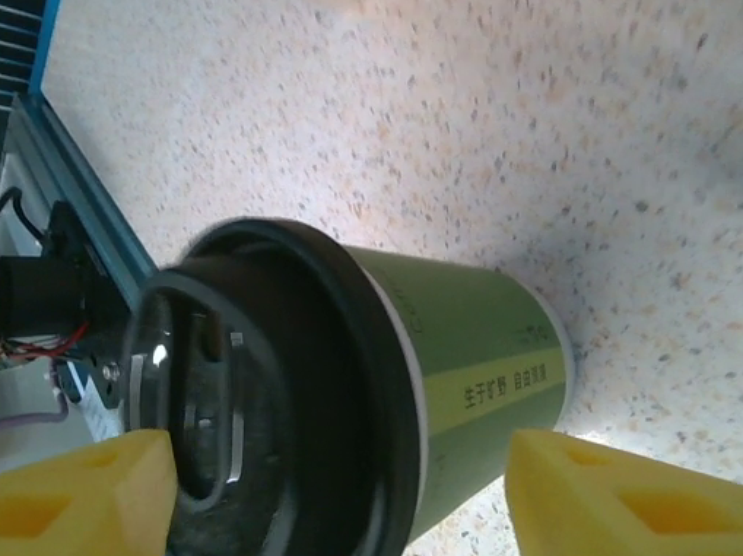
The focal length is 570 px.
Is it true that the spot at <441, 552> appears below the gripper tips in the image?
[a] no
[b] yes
[b] yes

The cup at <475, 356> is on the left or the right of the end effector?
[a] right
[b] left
[a] right

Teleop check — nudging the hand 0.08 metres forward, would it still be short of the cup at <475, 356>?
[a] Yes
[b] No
[b] No

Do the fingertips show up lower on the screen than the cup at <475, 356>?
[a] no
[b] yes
[b] yes

